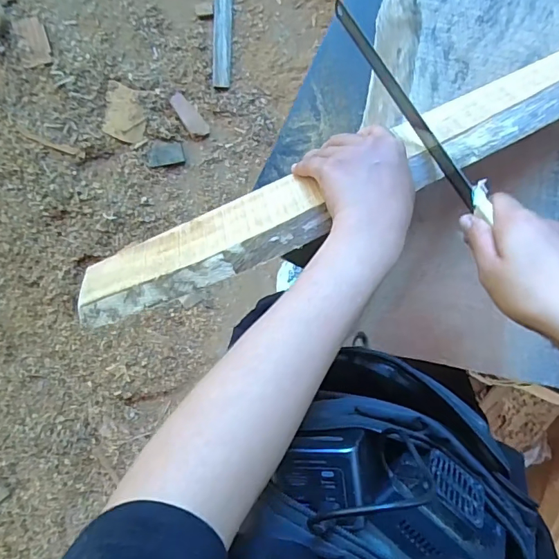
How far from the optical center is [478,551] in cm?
26.2

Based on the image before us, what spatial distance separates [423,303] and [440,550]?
210 millimetres

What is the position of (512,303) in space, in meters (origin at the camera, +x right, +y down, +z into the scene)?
(0.138, 0.014, 0.269)

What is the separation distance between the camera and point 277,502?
0.844 feet

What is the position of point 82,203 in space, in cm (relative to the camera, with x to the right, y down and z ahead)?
(-49.8, -19.3, 115.1)

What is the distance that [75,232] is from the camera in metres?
1.163

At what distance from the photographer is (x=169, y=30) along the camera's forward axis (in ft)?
3.623

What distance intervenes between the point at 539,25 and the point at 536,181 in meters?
0.127

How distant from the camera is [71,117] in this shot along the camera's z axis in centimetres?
113.1

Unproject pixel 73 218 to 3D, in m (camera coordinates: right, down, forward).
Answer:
(-0.523, -0.156, 1.158)

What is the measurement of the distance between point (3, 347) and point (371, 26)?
1225 millimetres

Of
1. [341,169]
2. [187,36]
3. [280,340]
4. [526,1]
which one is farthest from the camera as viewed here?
[187,36]

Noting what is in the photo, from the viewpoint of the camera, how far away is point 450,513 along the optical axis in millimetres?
263

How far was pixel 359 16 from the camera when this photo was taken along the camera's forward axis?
0.413 meters

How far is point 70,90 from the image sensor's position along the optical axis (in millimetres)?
1125

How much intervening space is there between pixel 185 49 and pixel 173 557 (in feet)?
3.814

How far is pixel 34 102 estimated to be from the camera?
3.735ft

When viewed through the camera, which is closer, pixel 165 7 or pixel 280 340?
pixel 280 340

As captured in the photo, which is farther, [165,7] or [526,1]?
[165,7]

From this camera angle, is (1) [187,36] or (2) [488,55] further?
(1) [187,36]

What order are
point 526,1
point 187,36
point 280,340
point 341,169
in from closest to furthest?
1. point 280,340
2. point 341,169
3. point 526,1
4. point 187,36

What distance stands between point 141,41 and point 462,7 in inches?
37.37

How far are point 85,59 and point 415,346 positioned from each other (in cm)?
109.7
